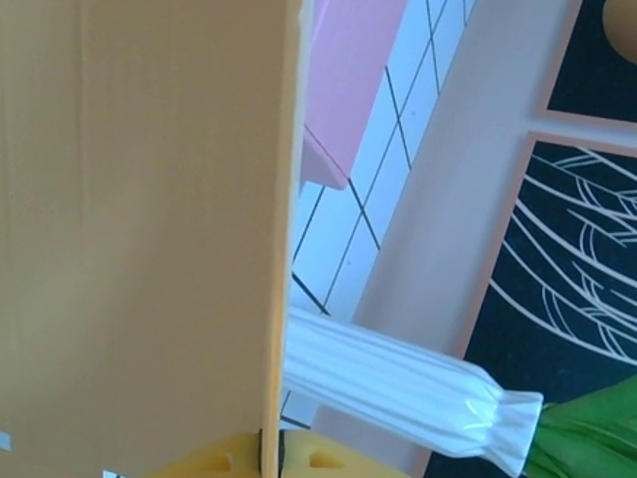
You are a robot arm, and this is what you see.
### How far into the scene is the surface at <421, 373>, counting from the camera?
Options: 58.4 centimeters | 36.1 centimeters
36.1 centimeters

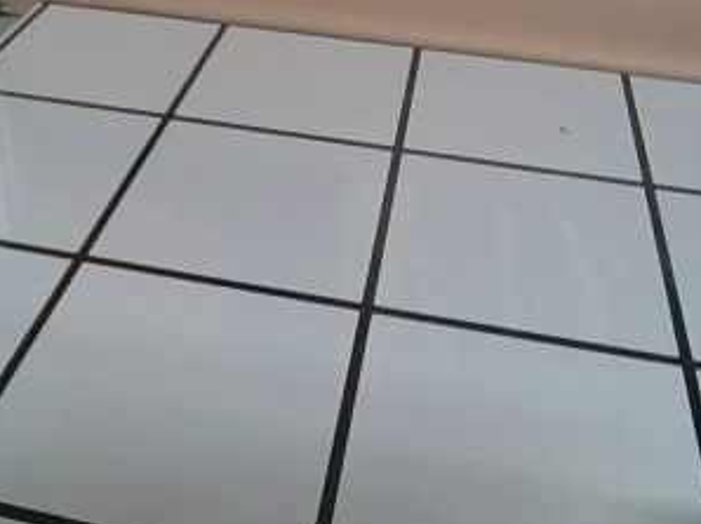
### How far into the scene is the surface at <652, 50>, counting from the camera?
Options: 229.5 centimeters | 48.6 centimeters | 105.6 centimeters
48.6 centimeters

